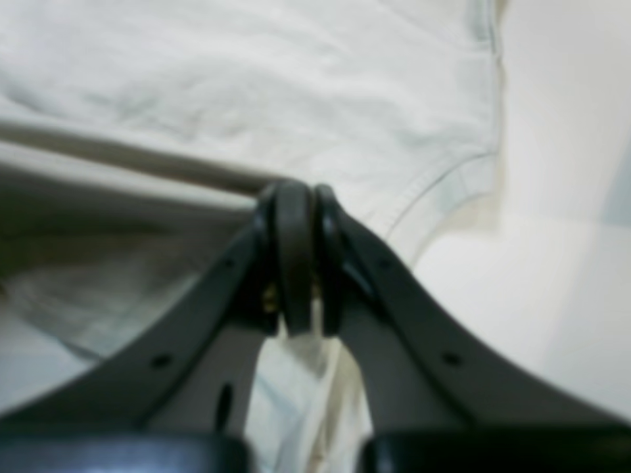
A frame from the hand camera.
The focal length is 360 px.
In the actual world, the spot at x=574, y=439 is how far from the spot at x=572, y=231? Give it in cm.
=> 21.0
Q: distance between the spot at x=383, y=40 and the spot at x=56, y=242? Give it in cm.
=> 20.7
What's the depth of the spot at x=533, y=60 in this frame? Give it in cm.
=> 21.7
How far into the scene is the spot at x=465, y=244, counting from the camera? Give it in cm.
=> 20.2
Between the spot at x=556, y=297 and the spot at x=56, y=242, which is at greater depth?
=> spot at x=556, y=297
